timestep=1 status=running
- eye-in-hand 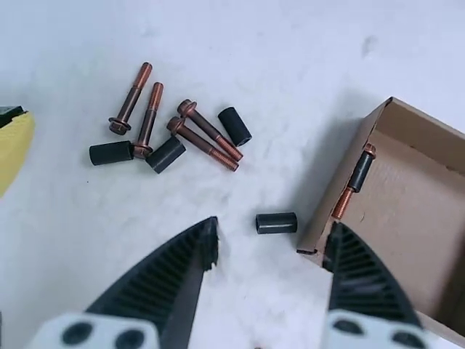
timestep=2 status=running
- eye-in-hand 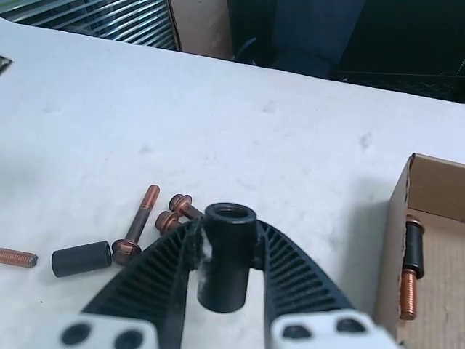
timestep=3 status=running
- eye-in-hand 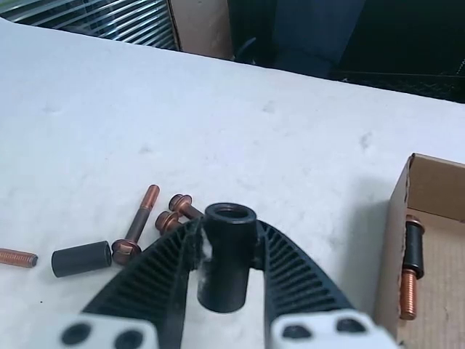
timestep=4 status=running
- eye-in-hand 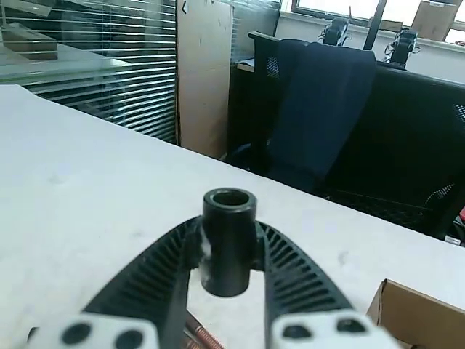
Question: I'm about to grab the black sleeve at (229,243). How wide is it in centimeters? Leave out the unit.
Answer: 2.1

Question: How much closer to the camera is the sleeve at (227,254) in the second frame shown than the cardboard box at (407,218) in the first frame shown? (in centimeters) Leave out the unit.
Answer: 17.8

